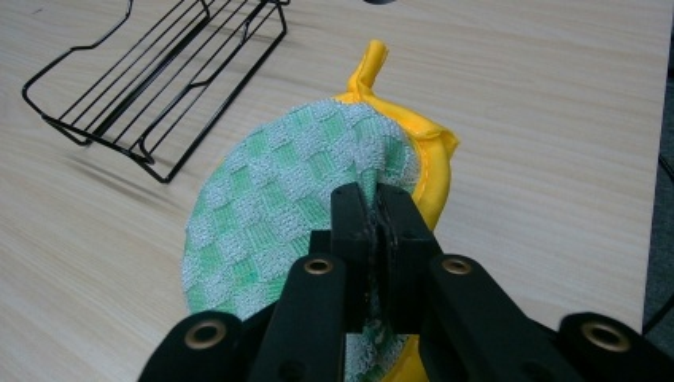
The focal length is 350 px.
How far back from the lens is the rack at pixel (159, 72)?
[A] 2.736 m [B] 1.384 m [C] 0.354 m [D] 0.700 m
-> [C] 0.354 m
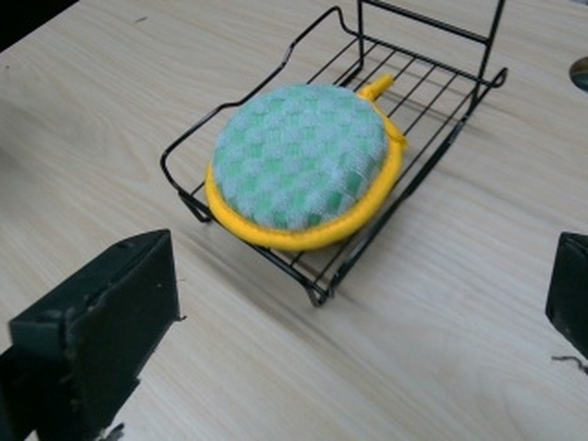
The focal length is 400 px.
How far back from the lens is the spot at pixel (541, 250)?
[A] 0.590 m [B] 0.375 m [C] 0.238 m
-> [C] 0.238 m
